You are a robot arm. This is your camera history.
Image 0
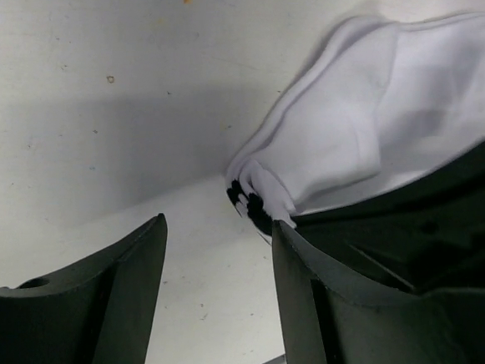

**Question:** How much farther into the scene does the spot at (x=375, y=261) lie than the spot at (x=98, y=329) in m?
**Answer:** Around 0.110 meters

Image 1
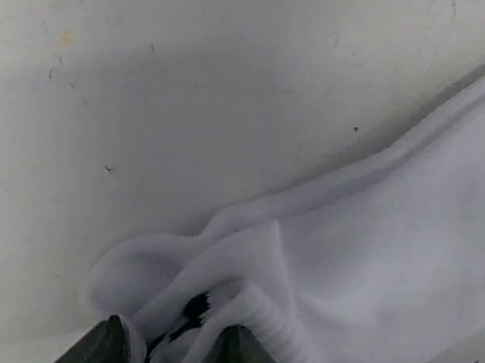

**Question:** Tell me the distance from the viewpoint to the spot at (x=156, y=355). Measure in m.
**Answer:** Around 0.158 meters

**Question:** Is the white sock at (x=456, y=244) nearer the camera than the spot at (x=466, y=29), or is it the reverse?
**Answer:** The spot at (x=466, y=29)

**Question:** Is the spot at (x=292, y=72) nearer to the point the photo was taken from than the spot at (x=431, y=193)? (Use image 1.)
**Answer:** Yes

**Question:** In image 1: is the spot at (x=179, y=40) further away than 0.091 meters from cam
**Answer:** Yes

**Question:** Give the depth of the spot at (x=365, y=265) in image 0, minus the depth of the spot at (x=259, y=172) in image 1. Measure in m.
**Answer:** 0.040 meters

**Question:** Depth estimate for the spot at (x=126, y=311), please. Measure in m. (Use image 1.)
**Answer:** Around 0.152 meters

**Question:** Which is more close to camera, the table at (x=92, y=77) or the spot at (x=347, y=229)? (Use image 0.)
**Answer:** The table at (x=92, y=77)

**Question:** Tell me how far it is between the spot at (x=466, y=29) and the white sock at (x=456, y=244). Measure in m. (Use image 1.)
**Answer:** Around 0.060 meters

